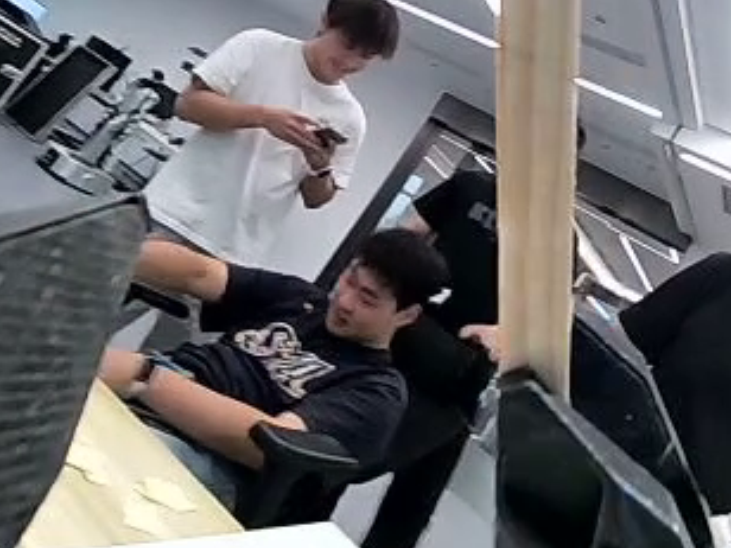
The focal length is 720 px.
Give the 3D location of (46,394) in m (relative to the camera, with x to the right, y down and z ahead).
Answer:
(-0.032, 0.012, 0.083)

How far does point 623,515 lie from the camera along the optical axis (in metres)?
0.109

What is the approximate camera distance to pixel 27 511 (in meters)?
0.083

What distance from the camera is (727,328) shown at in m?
1.099

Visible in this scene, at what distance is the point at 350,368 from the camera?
1.334 meters

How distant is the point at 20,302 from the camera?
0.076 metres

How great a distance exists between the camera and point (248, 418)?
111.7cm

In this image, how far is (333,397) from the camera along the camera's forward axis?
125.1 centimetres

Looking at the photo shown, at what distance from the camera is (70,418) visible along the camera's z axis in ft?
0.292

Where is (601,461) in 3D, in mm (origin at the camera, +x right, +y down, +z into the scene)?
(37, 30, 112)

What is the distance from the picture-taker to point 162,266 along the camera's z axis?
1.398 metres

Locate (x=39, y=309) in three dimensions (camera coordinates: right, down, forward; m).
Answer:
(-0.032, 0.003, 0.079)
